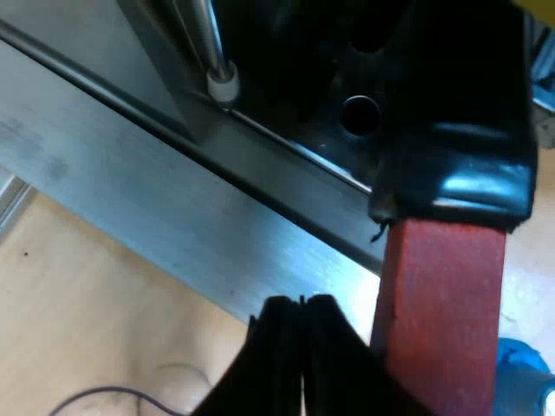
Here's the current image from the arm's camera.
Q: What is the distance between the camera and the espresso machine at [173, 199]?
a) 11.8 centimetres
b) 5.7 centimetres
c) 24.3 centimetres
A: c
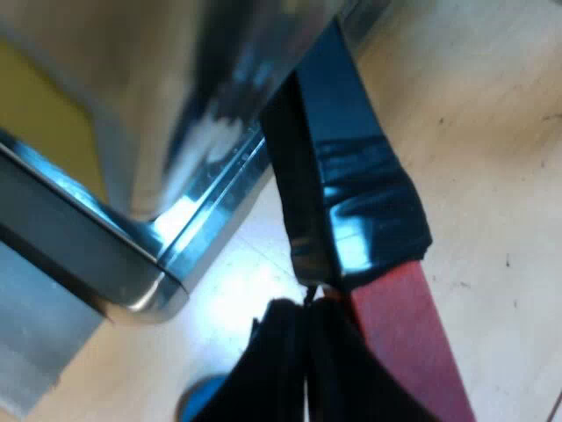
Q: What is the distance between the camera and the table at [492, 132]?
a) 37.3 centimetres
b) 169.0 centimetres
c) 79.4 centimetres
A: a
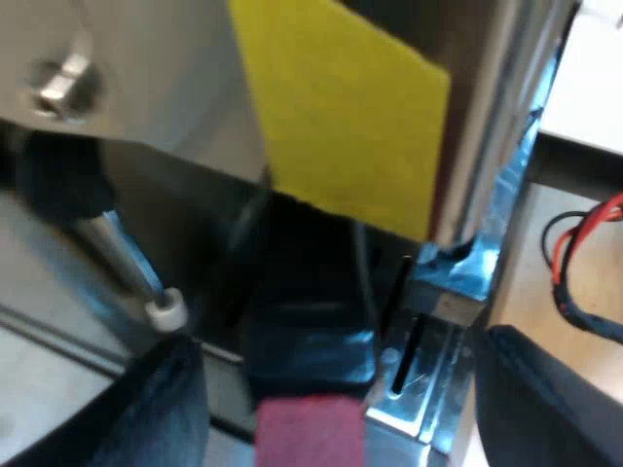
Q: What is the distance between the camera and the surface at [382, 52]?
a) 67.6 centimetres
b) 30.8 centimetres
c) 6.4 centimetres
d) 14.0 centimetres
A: c
